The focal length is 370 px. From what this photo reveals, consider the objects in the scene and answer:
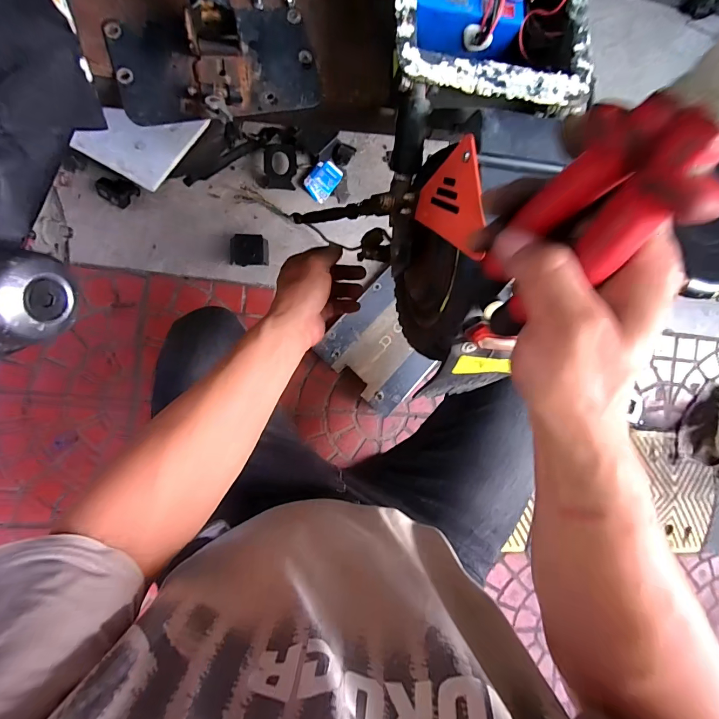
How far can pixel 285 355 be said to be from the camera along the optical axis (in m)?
0.383

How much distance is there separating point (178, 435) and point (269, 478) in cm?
19.7

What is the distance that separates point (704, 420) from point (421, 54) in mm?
1102

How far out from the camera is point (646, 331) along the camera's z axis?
173mm

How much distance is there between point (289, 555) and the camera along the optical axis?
0.343m

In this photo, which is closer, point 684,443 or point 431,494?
point 431,494

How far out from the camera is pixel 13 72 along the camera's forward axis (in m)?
0.189

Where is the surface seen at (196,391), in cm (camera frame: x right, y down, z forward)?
(-14.9, 2.7, 33.9)

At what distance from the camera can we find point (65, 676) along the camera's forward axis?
0.662 ft

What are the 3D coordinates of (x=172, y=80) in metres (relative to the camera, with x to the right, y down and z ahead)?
(-0.202, -0.302, 0.381)

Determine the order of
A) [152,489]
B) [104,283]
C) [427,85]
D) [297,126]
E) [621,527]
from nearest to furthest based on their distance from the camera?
[621,527] → [152,489] → [427,85] → [104,283] → [297,126]

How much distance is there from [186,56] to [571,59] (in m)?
0.418

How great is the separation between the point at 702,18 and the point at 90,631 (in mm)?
1826

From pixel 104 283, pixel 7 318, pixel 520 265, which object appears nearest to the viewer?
pixel 7 318

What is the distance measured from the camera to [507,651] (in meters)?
0.299

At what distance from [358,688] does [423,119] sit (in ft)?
1.532

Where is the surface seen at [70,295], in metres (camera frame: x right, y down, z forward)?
(-0.108, -0.024, 0.137)

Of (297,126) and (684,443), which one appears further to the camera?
(684,443)

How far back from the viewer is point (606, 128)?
0.520 ft

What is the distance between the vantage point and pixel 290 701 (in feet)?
0.696

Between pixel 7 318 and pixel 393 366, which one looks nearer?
pixel 7 318

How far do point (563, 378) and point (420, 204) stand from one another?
27.2 centimetres

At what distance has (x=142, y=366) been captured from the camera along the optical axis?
73.8 centimetres
